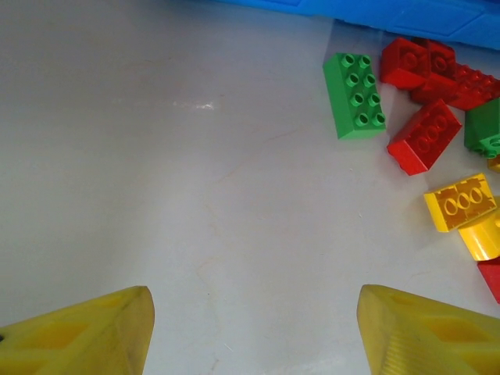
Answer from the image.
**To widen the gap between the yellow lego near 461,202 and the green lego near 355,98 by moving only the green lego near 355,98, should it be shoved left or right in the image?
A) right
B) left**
B

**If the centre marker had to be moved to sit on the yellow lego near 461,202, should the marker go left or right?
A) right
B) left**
A

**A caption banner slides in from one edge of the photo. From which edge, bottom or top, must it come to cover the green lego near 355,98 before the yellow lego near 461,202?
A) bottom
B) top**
B

